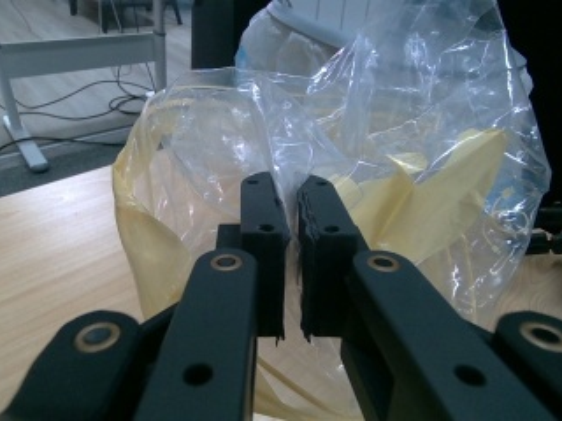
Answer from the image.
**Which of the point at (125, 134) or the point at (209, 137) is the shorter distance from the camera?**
The point at (209, 137)

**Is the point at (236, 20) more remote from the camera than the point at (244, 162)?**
Yes

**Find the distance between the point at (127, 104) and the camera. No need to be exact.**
Roughly 2.1 meters

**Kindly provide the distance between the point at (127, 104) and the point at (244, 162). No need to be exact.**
Roughly 2.2 meters

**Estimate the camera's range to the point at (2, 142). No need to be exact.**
Roughly 1.6 meters

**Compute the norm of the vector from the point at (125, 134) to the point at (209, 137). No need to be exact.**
Roughly 1.8 meters

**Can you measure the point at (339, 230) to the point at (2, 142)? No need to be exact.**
Roughly 1.9 meters

